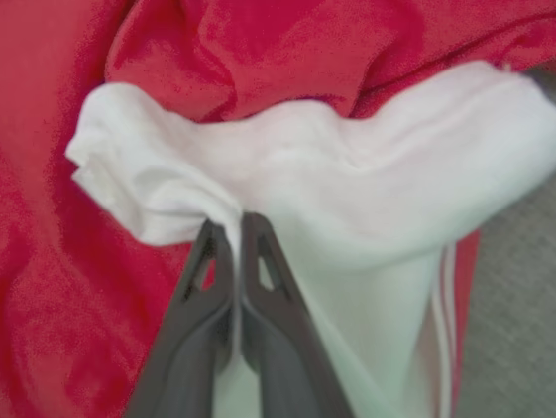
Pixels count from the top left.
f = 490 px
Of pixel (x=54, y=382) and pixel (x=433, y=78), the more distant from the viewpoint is pixel (x=54, y=382).
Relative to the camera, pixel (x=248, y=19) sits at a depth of 12.3 centimeters.
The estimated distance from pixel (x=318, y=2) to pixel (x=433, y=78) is 3.5 centimeters.
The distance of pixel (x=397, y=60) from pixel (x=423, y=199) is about 3.6 centimeters.
